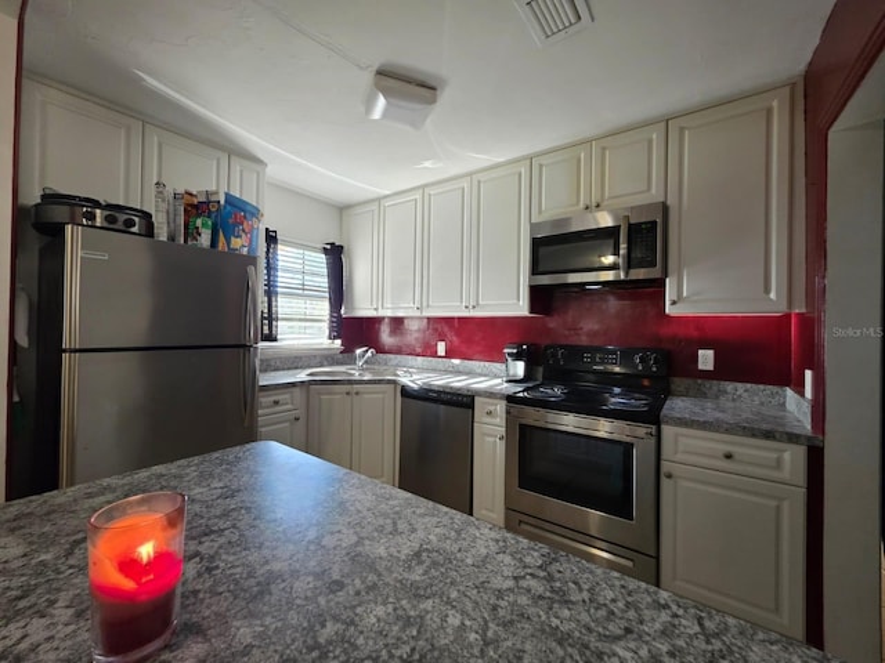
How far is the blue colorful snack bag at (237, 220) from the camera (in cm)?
215.4
